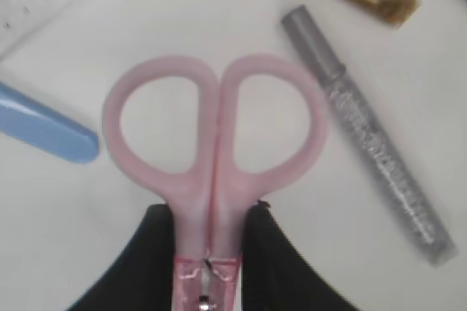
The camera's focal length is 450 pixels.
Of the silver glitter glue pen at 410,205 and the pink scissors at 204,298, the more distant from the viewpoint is the silver glitter glue pen.
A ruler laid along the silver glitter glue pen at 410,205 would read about 13.6cm.
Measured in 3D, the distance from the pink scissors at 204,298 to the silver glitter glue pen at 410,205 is 12.3cm.
